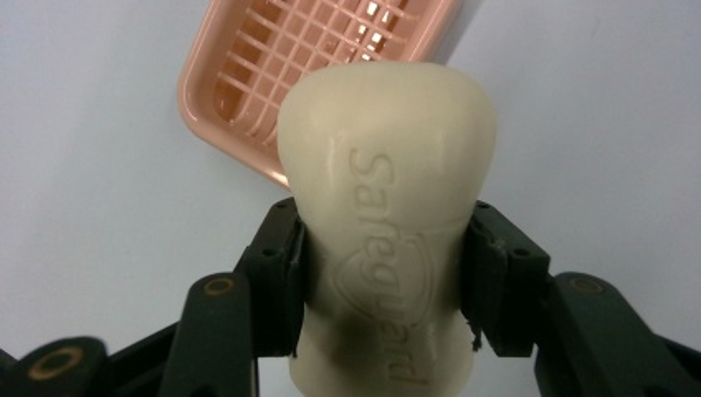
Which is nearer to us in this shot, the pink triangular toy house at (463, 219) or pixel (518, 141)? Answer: Not found.
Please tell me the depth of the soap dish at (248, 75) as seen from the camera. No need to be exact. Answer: 16 cm.
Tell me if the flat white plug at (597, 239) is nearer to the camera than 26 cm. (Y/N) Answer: Not found.
